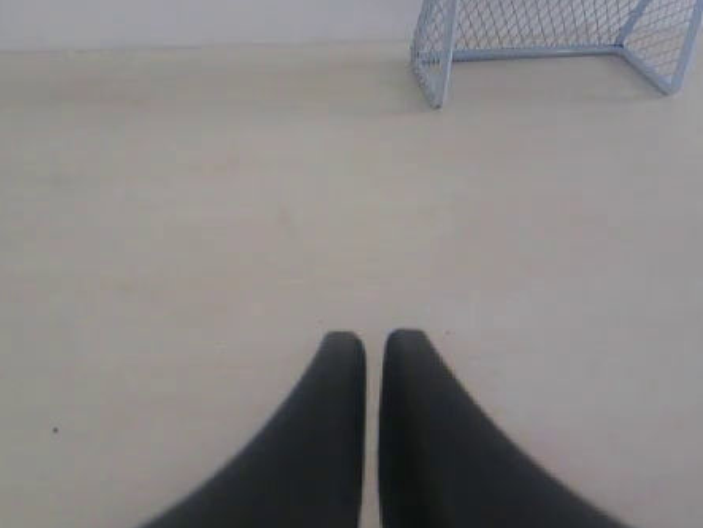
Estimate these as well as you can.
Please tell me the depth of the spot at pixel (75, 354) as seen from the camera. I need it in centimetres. 37.0
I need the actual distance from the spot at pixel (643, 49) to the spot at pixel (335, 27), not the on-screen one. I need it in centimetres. 26.3
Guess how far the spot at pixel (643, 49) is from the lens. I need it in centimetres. 65.1
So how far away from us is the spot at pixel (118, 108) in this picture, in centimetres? 56.0
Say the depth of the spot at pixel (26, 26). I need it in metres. 0.614
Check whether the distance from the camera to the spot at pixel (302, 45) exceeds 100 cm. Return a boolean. False
